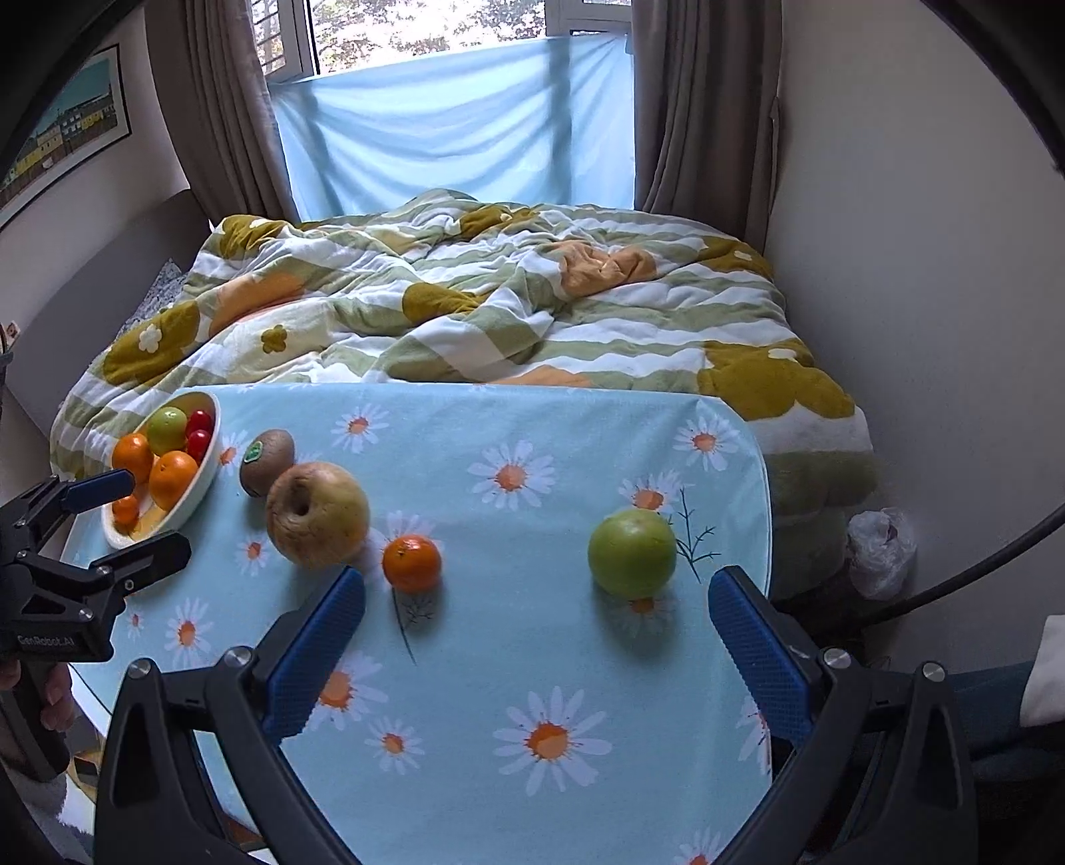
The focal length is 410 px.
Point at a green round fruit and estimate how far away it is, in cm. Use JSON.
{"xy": [634, 545], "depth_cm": 21.2}
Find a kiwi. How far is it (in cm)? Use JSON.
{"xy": [271, 454], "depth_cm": 28.1}
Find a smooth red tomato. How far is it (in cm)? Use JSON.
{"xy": [198, 442], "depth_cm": 29.9}
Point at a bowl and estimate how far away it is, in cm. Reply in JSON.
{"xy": [198, 400], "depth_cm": 33.9}
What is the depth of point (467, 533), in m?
0.271
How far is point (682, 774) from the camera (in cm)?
16.5
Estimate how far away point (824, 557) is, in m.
0.503
